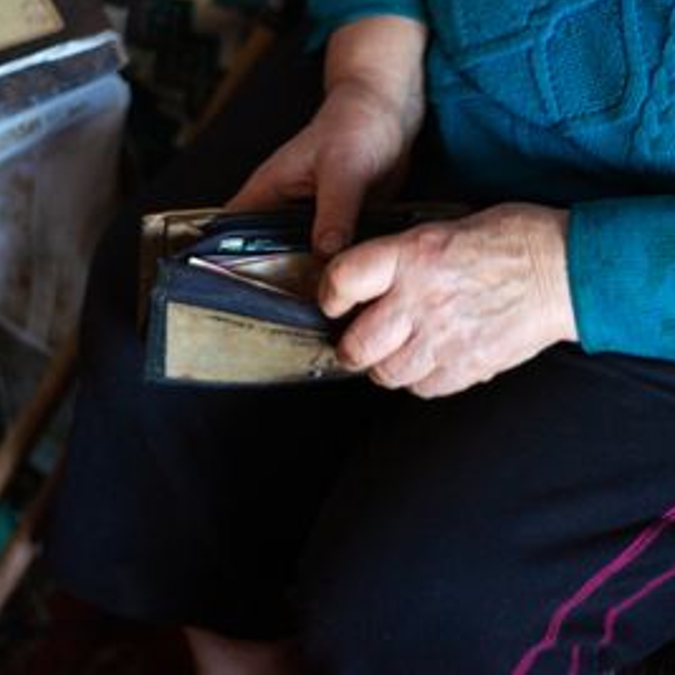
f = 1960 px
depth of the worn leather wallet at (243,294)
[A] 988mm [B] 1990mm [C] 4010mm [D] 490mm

A

